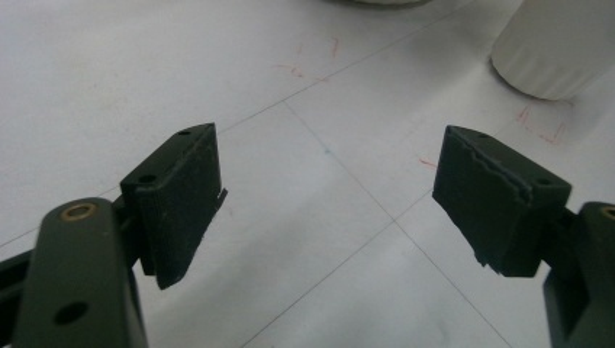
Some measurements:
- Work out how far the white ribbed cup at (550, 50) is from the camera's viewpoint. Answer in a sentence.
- Its depth is about 17.4 cm.
